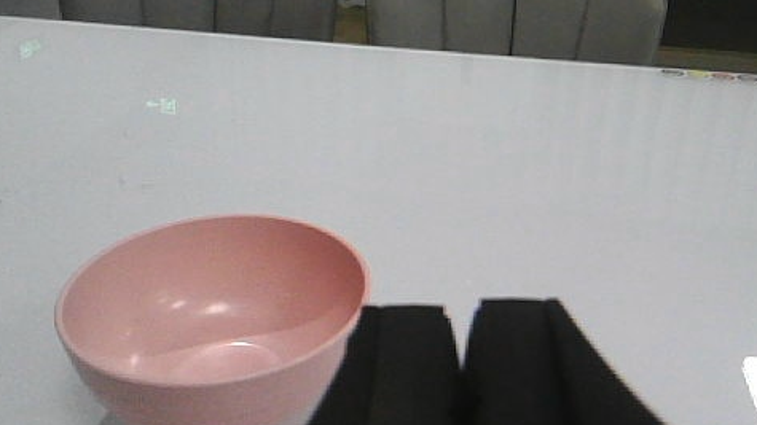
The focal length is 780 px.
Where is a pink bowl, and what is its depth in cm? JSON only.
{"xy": [204, 328], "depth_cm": 40.0}
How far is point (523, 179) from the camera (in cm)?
61.6
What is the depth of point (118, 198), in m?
0.551
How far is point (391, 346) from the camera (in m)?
0.105
